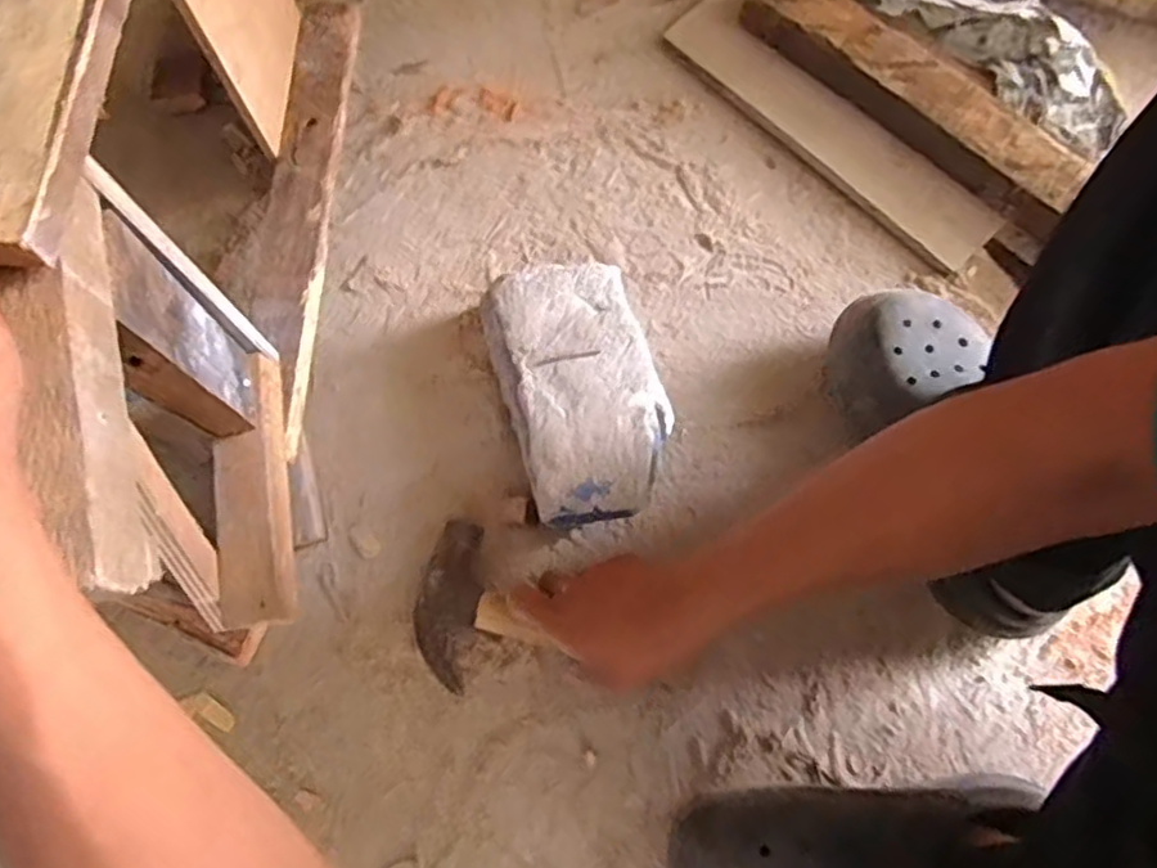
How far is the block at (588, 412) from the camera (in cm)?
61.9
